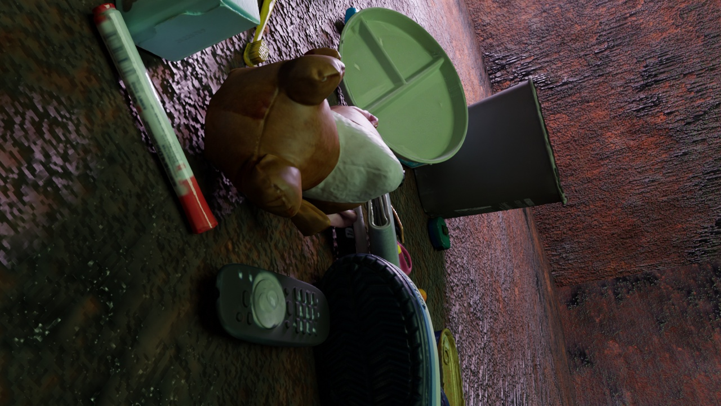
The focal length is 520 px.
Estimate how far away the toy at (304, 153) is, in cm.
41.8
